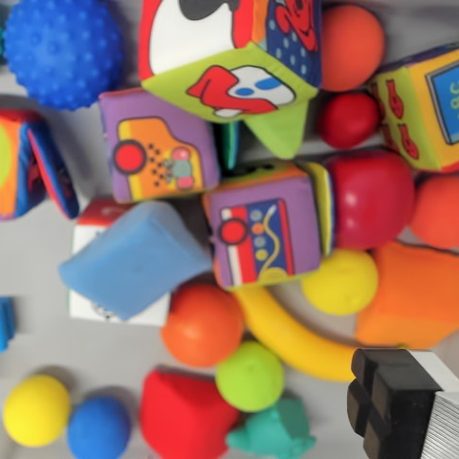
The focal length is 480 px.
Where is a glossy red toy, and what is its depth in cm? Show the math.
Location: (373, 196)
Edge pixels: (367, 151), (378, 246)
Size in pixels = √((378 - 367)² + (246 - 151)²) = 96 px
True size ≈ 7.6 cm
Depth = focal length · true size / size in pixels = 480 · 7.6 / 96 = 38.0 cm
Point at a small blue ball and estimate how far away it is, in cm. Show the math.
Location: (98, 426)
Edge pixels: (68, 427), (131, 427)
Size in pixels = 131 - 68 = 63 px
True size ≈ 5.9 cm
Depth = focal length · true size / size in pixels = 480 · 5.9 / 63 = 45.0 cm
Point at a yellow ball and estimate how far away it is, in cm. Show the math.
Location: (36, 410)
Edge pixels: (3, 411), (70, 411)
Size in pixels = 70 - 3 = 67 px
True size ≈ 6.0 cm
Depth = focal length · true size / size in pixels = 480 · 6.0 / 67 = 43.0 cm
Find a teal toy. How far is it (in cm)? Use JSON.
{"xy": [273, 433], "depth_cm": 44.4}
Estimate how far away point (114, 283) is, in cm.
31.2
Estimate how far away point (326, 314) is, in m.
0.458
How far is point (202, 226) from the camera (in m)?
0.438
